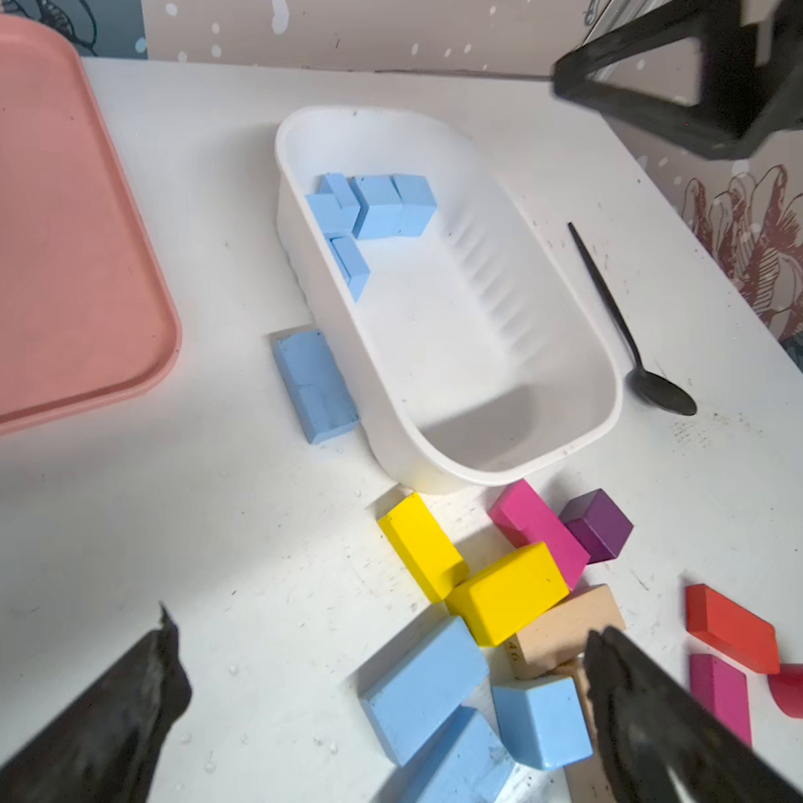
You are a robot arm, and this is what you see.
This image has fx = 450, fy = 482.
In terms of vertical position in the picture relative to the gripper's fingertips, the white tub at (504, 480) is further up.
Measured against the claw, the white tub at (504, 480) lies right.
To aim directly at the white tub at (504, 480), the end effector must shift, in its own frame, down.
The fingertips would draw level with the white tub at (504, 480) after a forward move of 0.111m.
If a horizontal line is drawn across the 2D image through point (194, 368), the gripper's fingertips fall below it.
